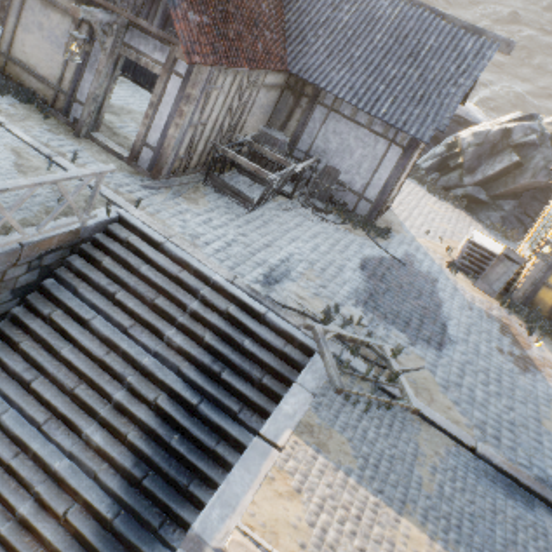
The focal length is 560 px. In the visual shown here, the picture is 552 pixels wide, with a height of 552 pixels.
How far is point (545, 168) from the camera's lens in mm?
22381

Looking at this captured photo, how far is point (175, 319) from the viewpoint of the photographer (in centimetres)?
957

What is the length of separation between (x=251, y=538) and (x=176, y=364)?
346cm

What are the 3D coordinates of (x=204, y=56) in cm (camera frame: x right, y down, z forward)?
(-143, -441, 1052)

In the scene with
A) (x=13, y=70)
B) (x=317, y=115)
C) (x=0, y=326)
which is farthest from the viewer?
(x=317, y=115)

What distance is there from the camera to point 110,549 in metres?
8.03

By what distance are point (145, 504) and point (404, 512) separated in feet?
11.5

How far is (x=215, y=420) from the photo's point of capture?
29.2 ft

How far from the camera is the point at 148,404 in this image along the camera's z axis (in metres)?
8.97

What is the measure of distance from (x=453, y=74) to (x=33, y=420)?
42.1 feet

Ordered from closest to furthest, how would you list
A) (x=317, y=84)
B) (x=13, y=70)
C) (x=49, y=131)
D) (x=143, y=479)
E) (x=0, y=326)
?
(x=143, y=479) → (x=0, y=326) → (x=49, y=131) → (x=13, y=70) → (x=317, y=84)

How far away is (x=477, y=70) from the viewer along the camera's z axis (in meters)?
14.6

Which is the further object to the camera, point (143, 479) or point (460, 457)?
point (460, 457)

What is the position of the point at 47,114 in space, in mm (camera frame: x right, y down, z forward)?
(-5519, -3915, 12647)

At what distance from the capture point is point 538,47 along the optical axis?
230 feet

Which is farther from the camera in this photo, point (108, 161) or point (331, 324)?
point (108, 161)

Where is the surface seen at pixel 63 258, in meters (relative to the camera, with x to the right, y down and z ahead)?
(-3.75, -0.35, 9.67)

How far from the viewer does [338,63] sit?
48.6 feet

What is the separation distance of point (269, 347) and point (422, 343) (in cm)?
359

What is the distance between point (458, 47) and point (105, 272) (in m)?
11.4

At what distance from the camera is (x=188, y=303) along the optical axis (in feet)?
31.8

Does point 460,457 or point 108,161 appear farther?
point 108,161

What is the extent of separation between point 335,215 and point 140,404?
334 inches
